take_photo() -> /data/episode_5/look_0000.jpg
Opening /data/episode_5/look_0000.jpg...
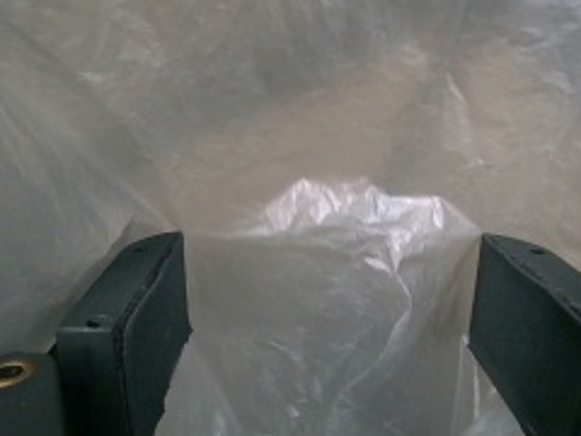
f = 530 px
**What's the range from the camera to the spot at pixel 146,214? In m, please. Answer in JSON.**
{"value_m": 0.123}

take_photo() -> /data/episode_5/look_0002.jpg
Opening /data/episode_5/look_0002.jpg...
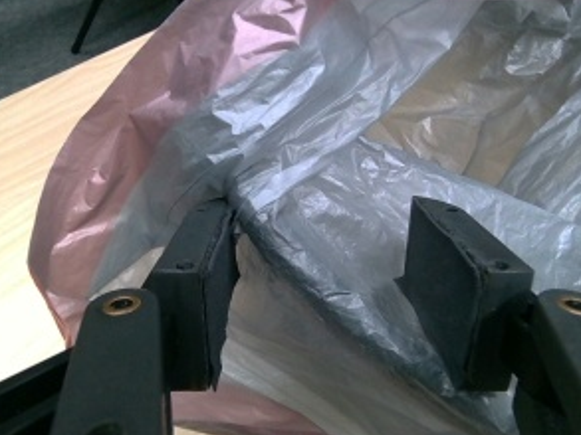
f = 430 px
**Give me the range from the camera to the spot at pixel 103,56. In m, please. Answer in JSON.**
{"value_m": 0.496}

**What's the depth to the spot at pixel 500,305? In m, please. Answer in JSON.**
{"value_m": 0.076}

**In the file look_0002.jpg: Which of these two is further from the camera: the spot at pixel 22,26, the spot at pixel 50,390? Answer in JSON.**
{"value": "spot at pixel 22,26"}

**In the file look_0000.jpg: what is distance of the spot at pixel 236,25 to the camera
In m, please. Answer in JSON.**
{"value_m": 0.119}

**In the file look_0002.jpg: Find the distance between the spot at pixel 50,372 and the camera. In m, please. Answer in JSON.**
{"value_m": 0.066}

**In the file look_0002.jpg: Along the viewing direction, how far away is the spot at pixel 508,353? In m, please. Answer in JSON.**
{"value_m": 0.077}

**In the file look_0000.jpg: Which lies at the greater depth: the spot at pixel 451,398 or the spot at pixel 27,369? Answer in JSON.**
{"value": "spot at pixel 451,398"}

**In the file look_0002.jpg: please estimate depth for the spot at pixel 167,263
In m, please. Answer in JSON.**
{"value_m": 0.077}

